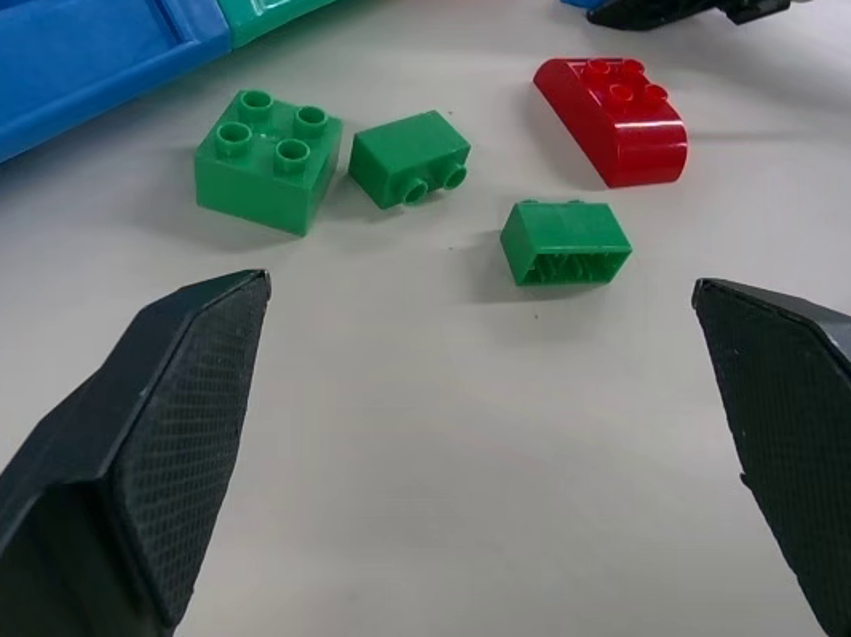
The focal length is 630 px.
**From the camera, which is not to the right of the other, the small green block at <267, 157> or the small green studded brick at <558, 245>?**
the small green block

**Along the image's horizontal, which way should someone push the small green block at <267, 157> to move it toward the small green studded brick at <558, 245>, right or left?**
right

